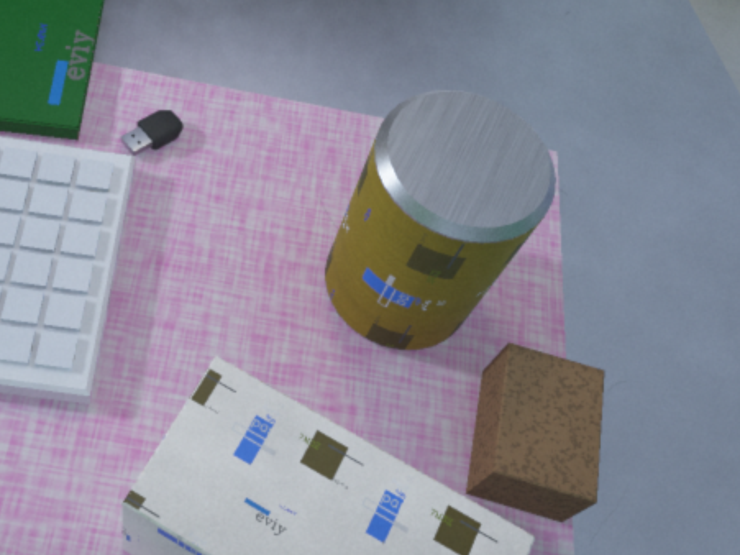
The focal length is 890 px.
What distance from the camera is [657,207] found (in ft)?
1.705

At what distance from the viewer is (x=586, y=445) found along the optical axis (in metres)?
0.395

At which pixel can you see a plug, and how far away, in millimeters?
(153, 132), 450 millimeters

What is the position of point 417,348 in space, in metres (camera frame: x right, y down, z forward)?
(0.022, 0.034, 0.432)

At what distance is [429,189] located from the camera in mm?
347

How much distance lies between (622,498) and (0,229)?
312 millimetres

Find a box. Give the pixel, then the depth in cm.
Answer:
(537, 434), 39.2 cm

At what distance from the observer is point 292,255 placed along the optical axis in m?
0.447

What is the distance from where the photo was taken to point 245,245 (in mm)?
443

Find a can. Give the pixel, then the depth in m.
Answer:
(437, 217), 0.342 m

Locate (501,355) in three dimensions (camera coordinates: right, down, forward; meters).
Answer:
(0.058, 0.035, 0.417)

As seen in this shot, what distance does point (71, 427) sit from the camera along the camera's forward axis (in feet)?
1.240

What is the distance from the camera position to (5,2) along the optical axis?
46.8 cm

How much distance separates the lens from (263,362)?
415mm
